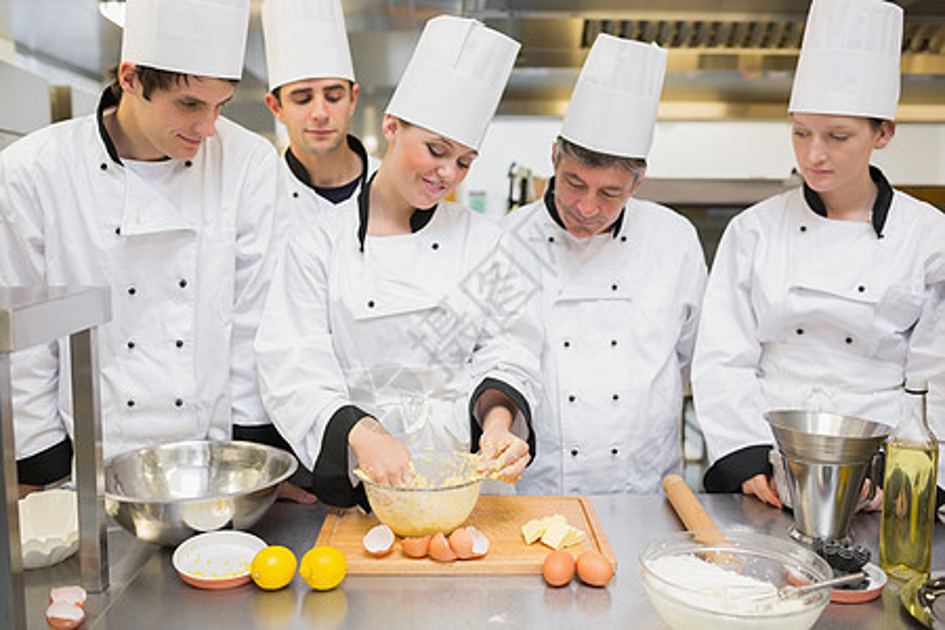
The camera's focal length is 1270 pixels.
What distance separates the stainless steel mixing bowl located at [194, 488] from the camera, in feet?
Around 6.8 feet.
Between the stainless steel mixing bowl located at [194, 488] and the small ceramic dish located at [217, 559], what's the distance, in feet?
Around 0.8 feet.
What depth would a depth sensor at the camera report for the glass mixing bowl located at [429, 494], in feet?
Around 6.2 feet.
Depth-wise, the bottle of oil located at [910, 490] or the white chef hat located at [454, 78]: which comes first?
The bottle of oil.
Of the two, the small ceramic dish located at [217, 559] and pixel [656, 452], which one is farther back?
Pixel [656, 452].
Estimate how far from the lens the metal pitcher located at [826, 467] is. I need it in feet.
Around 6.1 feet.
Can you measure the metal pitcher located at [826, 467] to the glass mixing bowl located at [429, 494], in feet?
Around 1.9 feet.
How far is pixel [523, 387] from me, looking through this camera, in feet?
Around 7.3 feet.
